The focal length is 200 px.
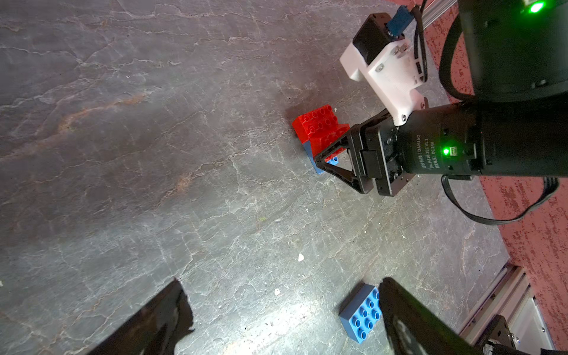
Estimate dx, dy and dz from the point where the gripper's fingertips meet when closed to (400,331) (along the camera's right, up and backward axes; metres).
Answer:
(0.048, -0.009, 0.014)

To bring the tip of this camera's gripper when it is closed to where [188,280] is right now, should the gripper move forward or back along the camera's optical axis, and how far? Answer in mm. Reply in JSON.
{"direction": "forward", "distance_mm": 108}

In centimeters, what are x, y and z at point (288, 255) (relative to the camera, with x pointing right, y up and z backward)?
(0.8, -9.5, -25.6)

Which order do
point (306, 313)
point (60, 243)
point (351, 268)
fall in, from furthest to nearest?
point (351, 268) → point (306, 313) → point (60, 243)

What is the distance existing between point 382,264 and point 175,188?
1.061ft

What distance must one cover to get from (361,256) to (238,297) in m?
0.192

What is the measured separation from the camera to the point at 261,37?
12.46 inches

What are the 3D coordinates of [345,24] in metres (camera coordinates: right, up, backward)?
(0.137, 0.303, -0.427)

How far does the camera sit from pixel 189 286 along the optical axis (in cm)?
20.2

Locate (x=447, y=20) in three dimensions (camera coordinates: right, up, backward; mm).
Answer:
(491, 430, -591)

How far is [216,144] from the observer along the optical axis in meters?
0.247

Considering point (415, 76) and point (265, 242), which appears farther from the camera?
point (265, 242)

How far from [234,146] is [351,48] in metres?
0.164

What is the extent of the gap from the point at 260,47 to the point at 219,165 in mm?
193

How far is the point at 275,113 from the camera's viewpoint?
11.68 inches

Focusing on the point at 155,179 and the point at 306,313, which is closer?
the point at 155,179

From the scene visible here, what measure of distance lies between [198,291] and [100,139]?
0.172m

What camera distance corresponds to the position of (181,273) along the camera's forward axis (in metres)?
0.202

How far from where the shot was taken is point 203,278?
209mm

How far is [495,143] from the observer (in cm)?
13.4

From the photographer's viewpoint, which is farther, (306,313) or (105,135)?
(306,313)

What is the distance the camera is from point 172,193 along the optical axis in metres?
0.214

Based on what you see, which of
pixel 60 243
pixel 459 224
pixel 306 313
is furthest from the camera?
pixel 459 224

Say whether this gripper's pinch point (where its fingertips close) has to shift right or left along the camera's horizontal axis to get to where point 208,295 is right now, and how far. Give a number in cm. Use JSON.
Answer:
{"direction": "left", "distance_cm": 7.7}

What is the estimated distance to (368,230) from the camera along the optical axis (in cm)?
32.6

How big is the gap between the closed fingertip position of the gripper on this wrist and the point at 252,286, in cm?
15.3

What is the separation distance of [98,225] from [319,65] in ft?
1.225
